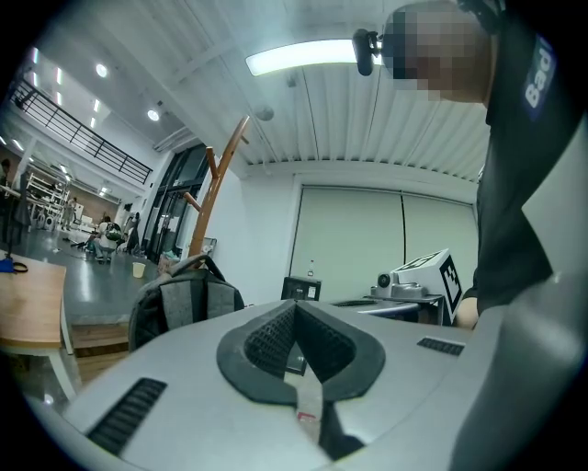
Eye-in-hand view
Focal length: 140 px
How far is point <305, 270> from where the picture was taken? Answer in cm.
~208.4 centimetres
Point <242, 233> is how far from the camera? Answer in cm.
~225.8 centimetres
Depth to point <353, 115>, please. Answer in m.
~1.249 metres
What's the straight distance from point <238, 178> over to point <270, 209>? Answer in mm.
~1028 millimetres
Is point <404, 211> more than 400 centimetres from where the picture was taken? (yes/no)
no
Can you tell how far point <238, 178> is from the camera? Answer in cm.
~252.4 centimetres
